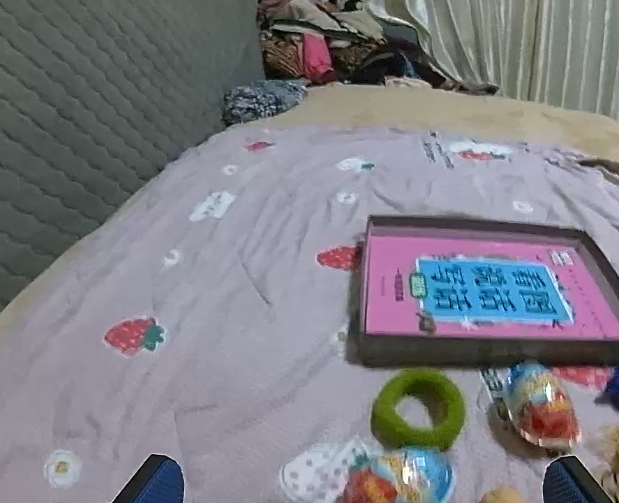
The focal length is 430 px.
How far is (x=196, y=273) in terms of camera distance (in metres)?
0.514

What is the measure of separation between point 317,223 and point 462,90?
2.093 meters

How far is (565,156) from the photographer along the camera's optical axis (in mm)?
849

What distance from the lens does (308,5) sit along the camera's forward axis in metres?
1.806

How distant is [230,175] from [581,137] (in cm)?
101.7

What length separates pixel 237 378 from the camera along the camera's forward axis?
0.362 meters

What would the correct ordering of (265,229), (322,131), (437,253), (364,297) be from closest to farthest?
(364,297)
(437,253)
(265,229)
(322,131)

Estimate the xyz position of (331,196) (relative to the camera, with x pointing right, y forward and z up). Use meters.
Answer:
(0.033, 0.672, 0.086)

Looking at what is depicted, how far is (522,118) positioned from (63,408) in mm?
1406

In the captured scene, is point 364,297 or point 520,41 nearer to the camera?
point 364,297

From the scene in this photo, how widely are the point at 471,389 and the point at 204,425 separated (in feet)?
0.753

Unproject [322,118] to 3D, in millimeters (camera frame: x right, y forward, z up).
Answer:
(30, 1220, 389)

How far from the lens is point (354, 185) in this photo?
0.706 meters

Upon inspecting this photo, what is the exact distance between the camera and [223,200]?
693mm

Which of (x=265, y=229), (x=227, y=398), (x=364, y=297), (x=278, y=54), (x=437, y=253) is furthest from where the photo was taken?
(x=278, y=54)

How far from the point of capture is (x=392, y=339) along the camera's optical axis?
371mm

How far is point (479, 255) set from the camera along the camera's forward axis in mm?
521

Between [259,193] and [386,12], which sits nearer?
[259,193]

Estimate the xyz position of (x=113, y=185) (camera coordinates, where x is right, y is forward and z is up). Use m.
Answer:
(-0.391, 0.795, 0.144)

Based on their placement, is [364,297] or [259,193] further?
[259,193]

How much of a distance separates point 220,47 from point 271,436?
1.333 m

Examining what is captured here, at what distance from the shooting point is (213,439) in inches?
12.02

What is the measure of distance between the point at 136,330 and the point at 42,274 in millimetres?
287
